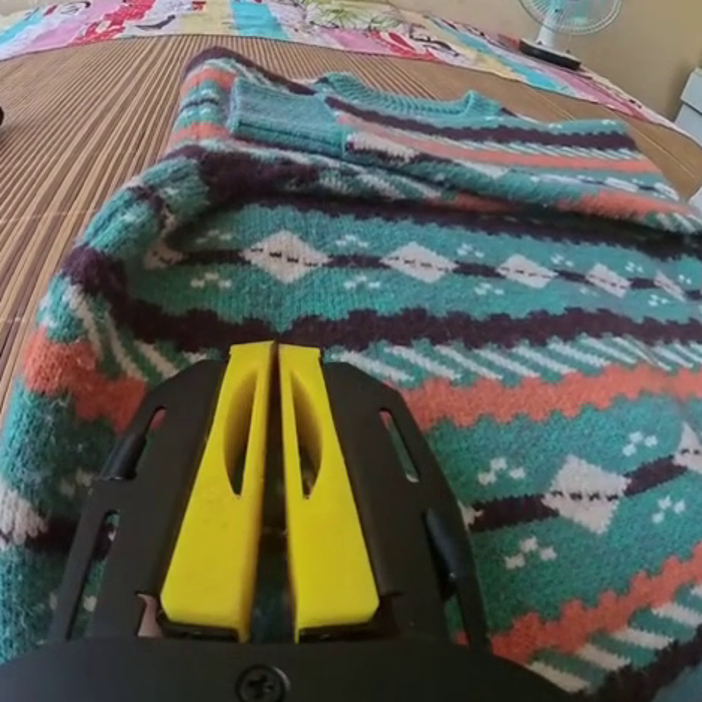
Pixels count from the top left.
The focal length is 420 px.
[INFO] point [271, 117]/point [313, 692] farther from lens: point [271, 117]
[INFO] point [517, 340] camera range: 24.4 cm
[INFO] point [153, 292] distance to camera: 20.6 cm
